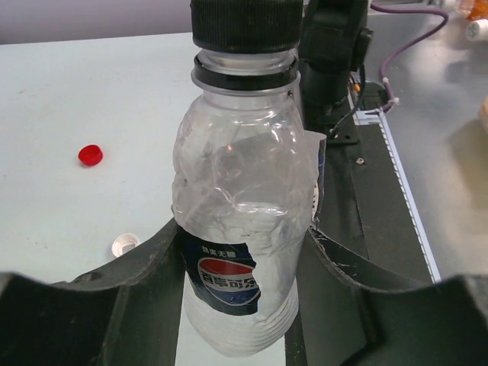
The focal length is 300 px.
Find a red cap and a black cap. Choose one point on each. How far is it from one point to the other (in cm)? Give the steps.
Red cap: at (90, 155), depth ≈ 42.5 cm
Black cap: at (227, 26), depth ≈ 7.6 cm
Gap in the image plane ≈ 22.0 cm
Depth gap = 42.5 - 7.6 = 34.9 cm
Straight-line distance = √(gap in the image plane² + depth gap²) = √(22.0² + 34.9²) = 41.3 cm
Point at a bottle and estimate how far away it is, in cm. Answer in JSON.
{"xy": [246, 174], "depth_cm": 9.3}
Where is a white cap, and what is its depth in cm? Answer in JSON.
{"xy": [475, 30], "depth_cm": 48.0}
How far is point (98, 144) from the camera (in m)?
0.45
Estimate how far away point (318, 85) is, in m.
0.41
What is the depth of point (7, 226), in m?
0.38
